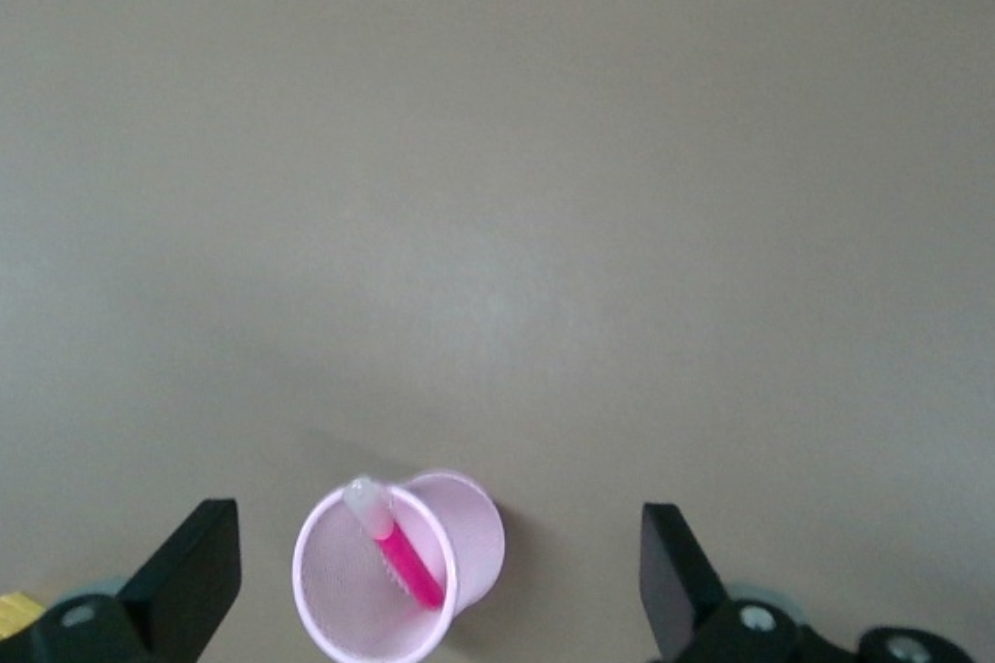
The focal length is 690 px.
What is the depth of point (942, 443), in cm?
35.4
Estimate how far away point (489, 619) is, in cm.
40.9
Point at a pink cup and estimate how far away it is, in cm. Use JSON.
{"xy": [359, 612], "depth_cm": 37.7}
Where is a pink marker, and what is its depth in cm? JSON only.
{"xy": [366, 498], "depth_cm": 33.1}
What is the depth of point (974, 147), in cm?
37.1
